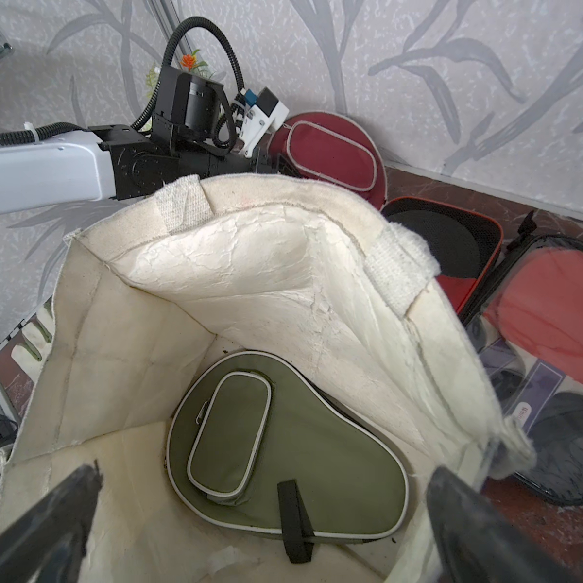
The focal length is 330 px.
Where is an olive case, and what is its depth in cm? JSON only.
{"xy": [307, 454], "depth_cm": 38.4}
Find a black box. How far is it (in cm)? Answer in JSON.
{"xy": [454, 243], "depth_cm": 44.5}
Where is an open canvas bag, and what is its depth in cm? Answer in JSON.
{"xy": [106, 327], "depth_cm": 29.1}
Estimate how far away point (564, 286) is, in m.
0.380
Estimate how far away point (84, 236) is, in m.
0.252
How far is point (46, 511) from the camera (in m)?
0.074
